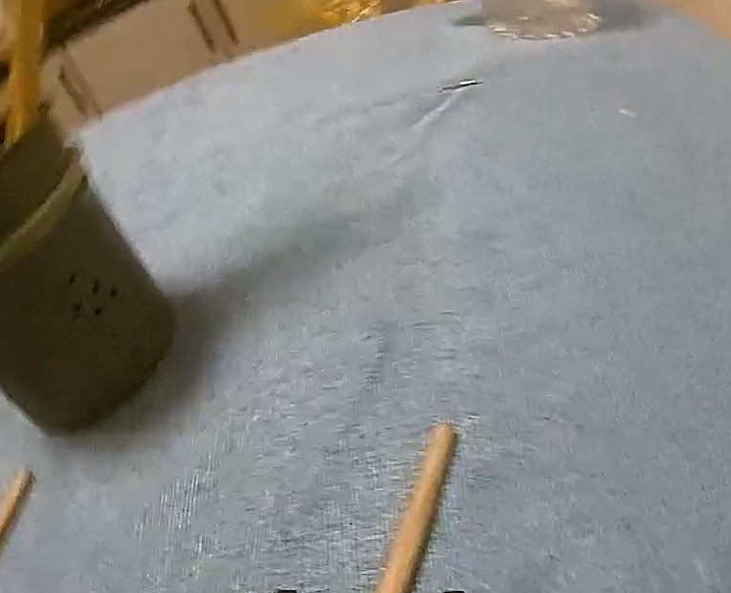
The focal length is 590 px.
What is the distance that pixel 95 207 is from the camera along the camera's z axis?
0.179 m

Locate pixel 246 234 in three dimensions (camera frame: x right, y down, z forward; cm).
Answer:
(-5.2, -2.9, 25.9)

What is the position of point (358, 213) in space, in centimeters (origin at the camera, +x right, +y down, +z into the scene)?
(-0.3, -3.5, 24.5)

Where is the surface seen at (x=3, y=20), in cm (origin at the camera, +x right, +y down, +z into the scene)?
(-117.2, -103.0, 157.7)

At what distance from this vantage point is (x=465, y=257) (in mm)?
206

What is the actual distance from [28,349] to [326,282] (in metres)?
0.107

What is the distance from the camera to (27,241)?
0.155m

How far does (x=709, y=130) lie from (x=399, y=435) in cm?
20.8

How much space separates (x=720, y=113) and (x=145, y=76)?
1.391m

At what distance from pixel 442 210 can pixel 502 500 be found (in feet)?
0.416

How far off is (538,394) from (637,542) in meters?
0.050

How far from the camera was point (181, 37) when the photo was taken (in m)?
1.292

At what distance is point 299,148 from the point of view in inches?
12.22

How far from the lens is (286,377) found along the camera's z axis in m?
0.187

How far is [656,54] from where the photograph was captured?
310 mm

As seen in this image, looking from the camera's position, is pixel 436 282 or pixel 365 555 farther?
pixel 436 282

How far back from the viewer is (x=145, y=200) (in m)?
0.327

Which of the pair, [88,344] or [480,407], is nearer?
[480,407]

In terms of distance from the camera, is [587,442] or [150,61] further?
[150,61]

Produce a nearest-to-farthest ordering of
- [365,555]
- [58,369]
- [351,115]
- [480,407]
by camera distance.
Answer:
[365,555], [480,407], [58,369], [351,115]

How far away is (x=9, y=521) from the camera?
0.176 meters

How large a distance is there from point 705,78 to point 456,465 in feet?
0.897

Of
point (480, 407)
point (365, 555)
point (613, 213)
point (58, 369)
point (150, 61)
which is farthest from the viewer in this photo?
point (150, 61)
